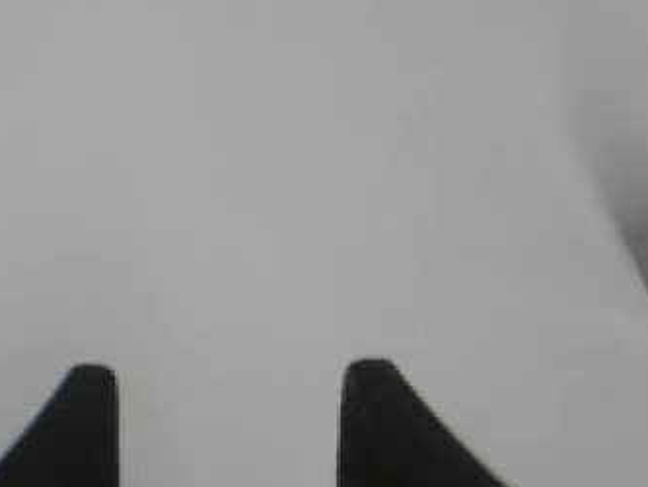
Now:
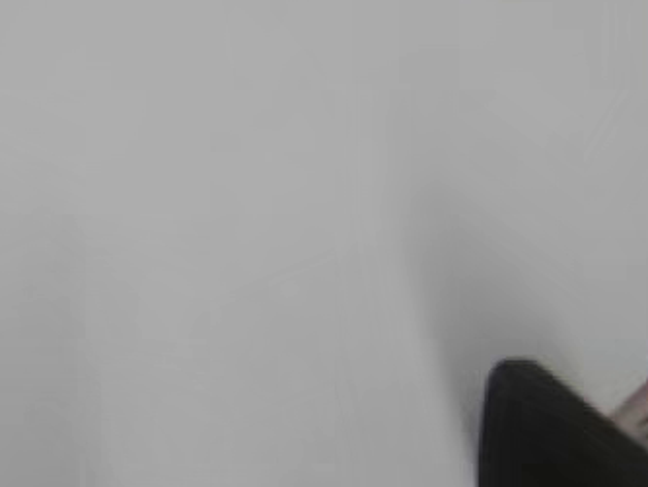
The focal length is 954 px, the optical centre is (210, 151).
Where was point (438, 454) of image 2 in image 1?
[596, 246]
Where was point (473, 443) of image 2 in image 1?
[625, 242]
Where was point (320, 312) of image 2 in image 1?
[507, 161]
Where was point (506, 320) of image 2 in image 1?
out of view
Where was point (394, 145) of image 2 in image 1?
[572, 62]
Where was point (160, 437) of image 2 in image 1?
[389, 222]
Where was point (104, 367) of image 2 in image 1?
[349, 182]
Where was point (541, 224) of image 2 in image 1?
out of view
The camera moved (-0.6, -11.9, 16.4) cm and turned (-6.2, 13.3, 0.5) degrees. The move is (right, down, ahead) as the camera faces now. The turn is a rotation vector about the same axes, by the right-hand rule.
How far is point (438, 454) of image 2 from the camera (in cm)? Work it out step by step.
In image 1: (596, 246)
Lens distortion: small
With the camera's turn undone = (596, 246) rotated by (6.2, -13.3, -0.5) degrees = (355, 137)
Shift in y = 137 − 454 = -317 px
Pixels from centre = 137 − 151 = -14 px
Depth = (focal length × move down − pixels from centre × move ahead) ÷ shift = (954 × (-11.9) − (-14) × 16.4) ÷ (-317) = (-11352.6 − (-229.6)) ÷ (-317) = -11123 ÷ (-317) = 35.1 cm
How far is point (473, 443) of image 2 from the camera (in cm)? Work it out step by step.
In image 1: (625, 242)
Lens distortion: small
With the camera's turn undone = (625, 242) rotated by (6.2, -13.3, -0.5) degrees = (381, 133)
Shift in y = 133 − 443 = -310 px
Pixels from centre = 133 − 151 = -18 px
Depth = (focal length × move down − pixels from centre × move ahead) ÷ shift = (954 × (-11.9) − (-18) × 16.4) ÷ (-310) = (-11352.6 − (-295.2)) ÷ (-310) = -11057.4 ÷ (-310) = 35.7 cm
